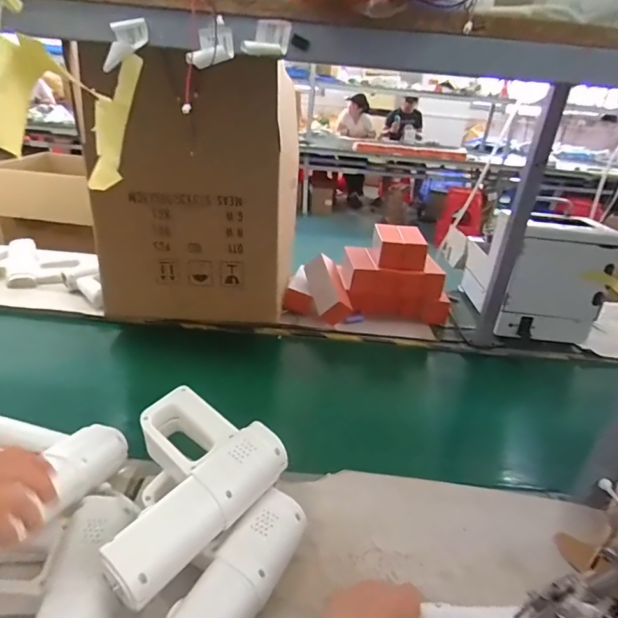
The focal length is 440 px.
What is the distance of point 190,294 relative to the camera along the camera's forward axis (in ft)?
2.905

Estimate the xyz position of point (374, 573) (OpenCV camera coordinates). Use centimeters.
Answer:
(7.6, 30.5, 50.3)

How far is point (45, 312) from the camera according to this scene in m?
0.975

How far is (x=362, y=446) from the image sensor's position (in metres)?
1.244

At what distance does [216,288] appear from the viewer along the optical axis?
2.906 ft

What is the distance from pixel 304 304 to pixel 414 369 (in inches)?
12.52

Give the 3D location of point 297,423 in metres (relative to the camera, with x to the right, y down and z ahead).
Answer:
(-0.032, 0.329, 1.254)

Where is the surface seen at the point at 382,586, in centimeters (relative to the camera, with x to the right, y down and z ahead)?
(7.3, 27.5, 43.2)

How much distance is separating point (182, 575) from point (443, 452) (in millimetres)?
875

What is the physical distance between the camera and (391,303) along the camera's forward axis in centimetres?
108.7

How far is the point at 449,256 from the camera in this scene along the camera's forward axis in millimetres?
1467

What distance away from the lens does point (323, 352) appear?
1.167 m

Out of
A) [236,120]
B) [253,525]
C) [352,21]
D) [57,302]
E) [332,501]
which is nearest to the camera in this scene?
[352,21]

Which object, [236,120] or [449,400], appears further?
[449,400]

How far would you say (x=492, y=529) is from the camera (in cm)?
54.6

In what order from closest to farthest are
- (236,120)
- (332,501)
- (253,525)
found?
(253,525) → (332,501) → (236,120)

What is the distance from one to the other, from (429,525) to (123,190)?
741 mm

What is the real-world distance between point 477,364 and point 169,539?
0.808m

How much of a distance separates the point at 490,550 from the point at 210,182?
2.384 ft

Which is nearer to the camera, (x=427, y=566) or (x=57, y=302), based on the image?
(x=427, y=566)

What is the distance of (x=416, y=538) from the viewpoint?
53.3 cm

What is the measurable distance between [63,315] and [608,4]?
1.044 m
